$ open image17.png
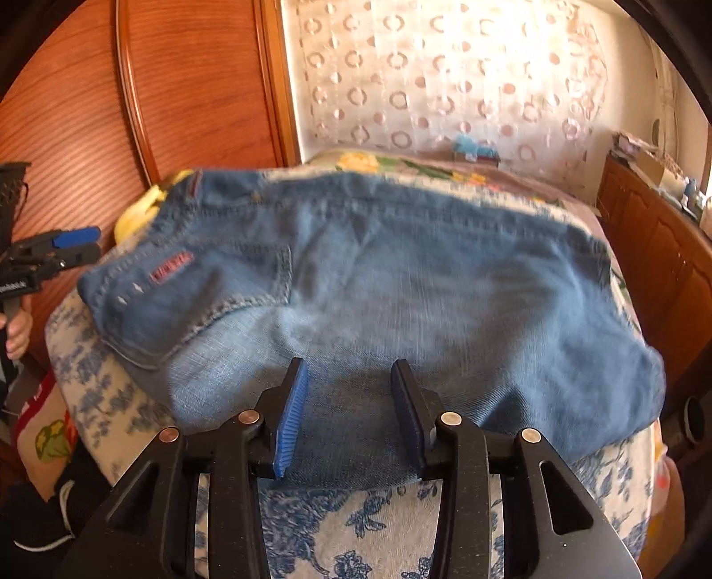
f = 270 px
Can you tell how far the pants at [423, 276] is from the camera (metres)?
0.190 metres.
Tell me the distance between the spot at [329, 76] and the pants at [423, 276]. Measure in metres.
2.169 metres.
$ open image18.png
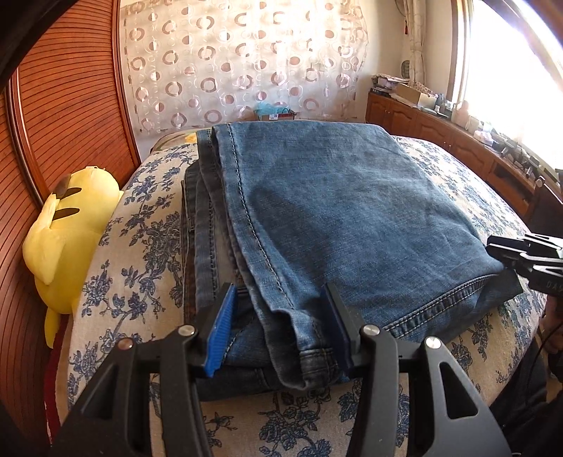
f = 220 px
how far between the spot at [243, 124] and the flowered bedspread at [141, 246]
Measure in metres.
0.149 metres.
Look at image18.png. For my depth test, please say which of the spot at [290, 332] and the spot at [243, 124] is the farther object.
The spot at [243, 124].
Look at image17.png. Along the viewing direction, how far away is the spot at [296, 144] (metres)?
2.073 metres.
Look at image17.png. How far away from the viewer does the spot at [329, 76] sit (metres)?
1.588 metres.
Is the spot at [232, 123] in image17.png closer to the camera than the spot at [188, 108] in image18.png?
Yep.
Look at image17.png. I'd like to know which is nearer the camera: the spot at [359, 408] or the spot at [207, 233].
The spot at [359, 408].
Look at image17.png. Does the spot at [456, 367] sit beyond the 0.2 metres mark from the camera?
Nope.
